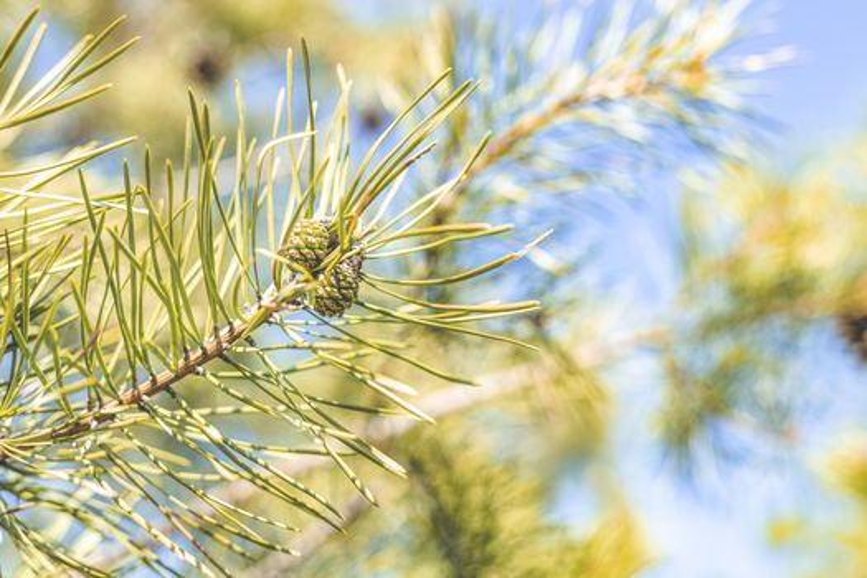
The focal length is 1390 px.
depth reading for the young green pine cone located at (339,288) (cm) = 29.1
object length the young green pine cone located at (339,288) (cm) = 1.5
